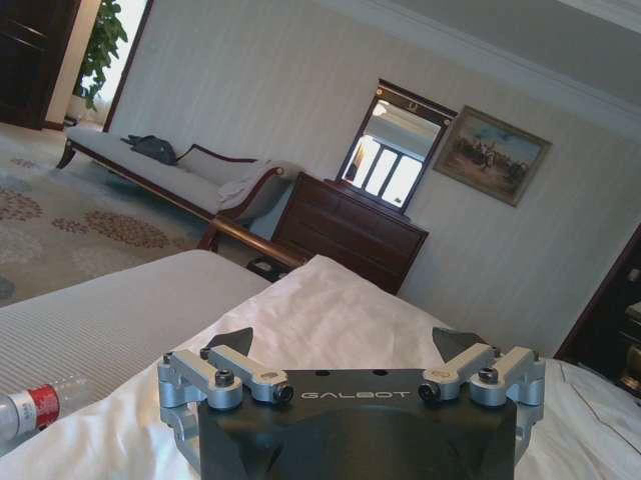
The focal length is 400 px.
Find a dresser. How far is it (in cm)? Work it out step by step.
Position in the image: (328, 220)
Edge pixels: (287, 204), (414, 259)
Apparent span = √((414 − 287)² + (259 − 204)²) = 138 px
Real span ≈ 113.0 cm
Depth = focal length × real span ÷ apparent span = 400 × 113.0 ÷ 138 = 327.5 cm
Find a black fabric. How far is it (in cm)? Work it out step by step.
Position in the image: (152, 147)
Edge pixels: (128, 136), (175, 156)
Apparent span = √((175 − 128)² + (156 − 136)²) = 51 px
Real span ≈ 48.8 cm
Depth = focal length × real span ÷ apparent span = 400 × 48.8 ÷ 51 = 382.7 cm
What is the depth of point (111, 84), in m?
4.899
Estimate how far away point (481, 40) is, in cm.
323.9
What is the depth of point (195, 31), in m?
3.703
